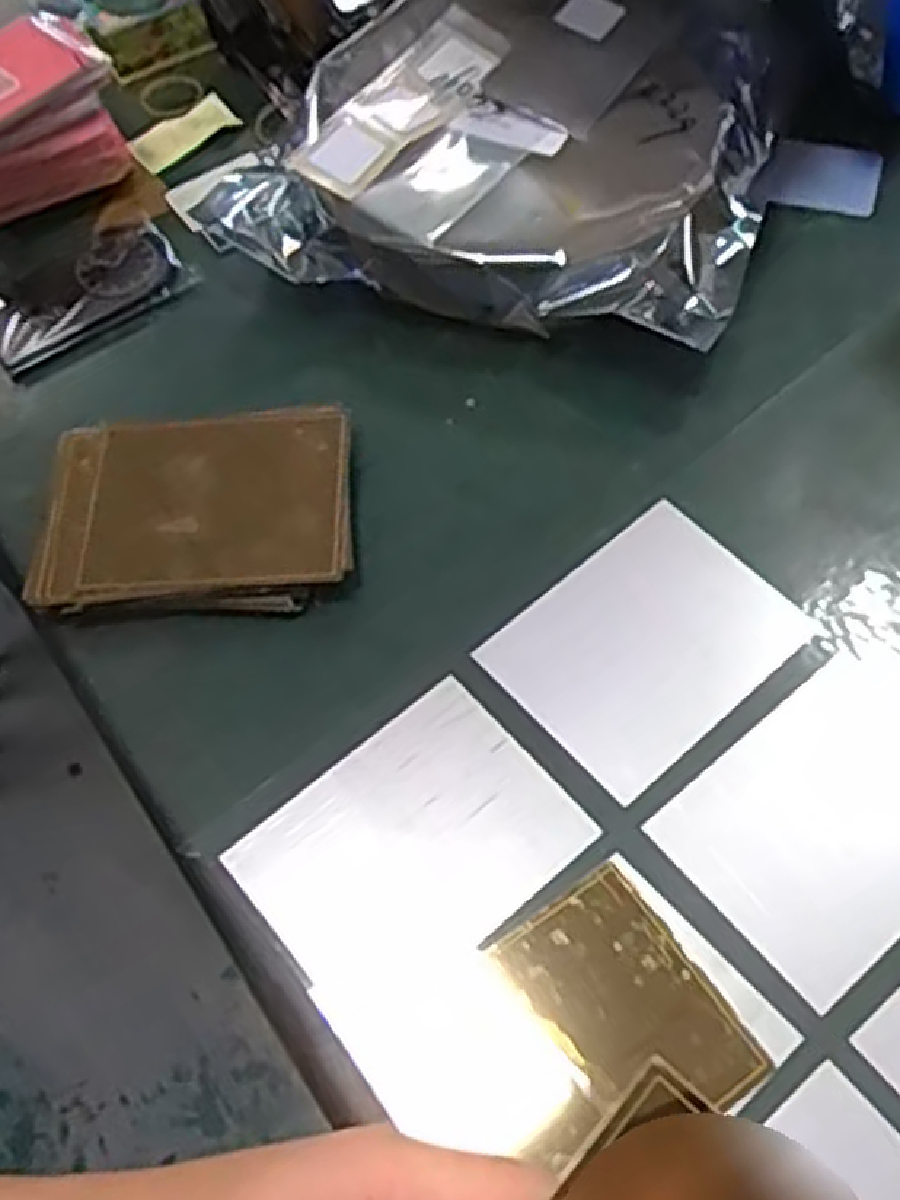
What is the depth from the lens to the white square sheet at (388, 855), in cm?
36.5
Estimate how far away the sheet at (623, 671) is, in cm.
39.8
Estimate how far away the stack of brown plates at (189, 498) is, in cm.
42.3
